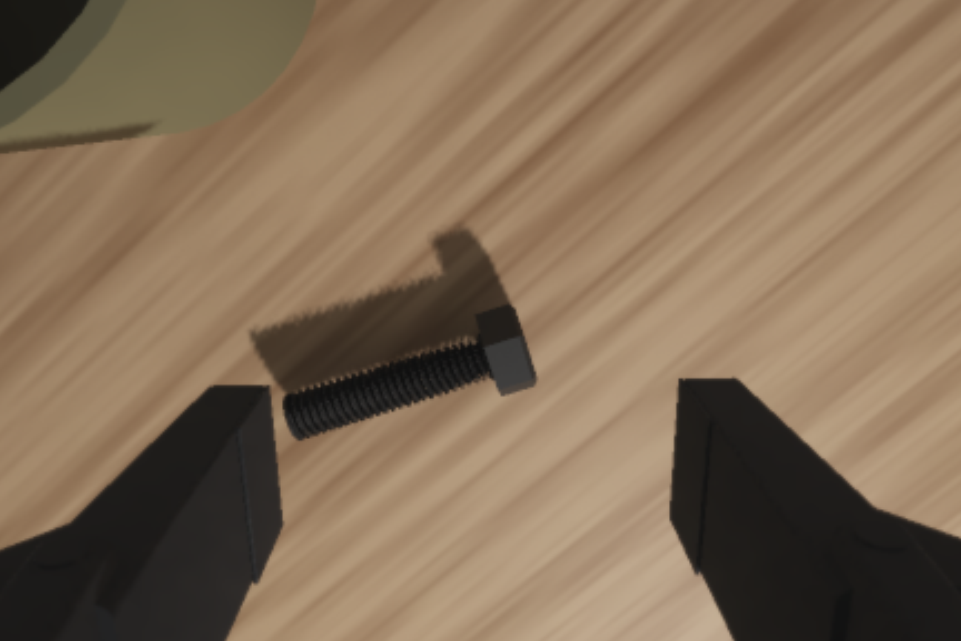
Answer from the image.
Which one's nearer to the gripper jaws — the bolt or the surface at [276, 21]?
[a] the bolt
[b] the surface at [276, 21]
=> [a] the bolt
